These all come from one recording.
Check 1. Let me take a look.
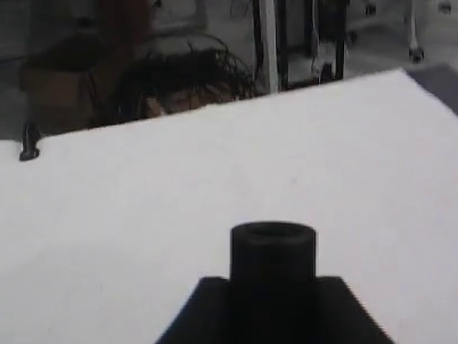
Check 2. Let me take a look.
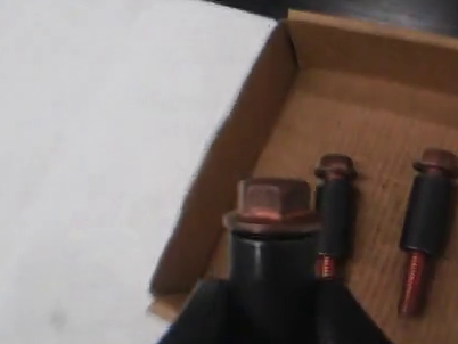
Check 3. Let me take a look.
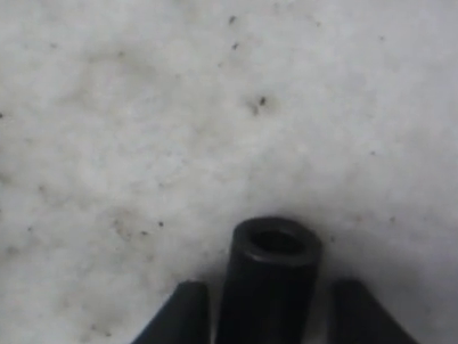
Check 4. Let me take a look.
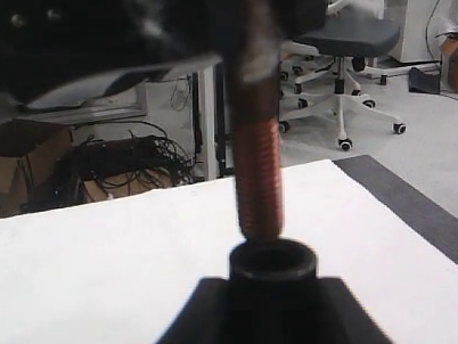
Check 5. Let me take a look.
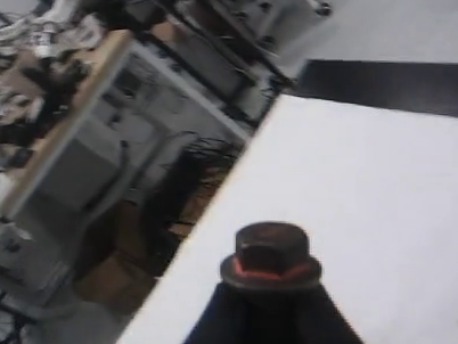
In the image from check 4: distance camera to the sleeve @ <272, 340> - 11 cm
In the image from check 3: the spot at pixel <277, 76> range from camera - 10 cm
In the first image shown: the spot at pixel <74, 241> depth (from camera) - 57 cm
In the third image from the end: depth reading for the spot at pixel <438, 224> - 11 cm
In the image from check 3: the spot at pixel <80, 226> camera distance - 12 cm
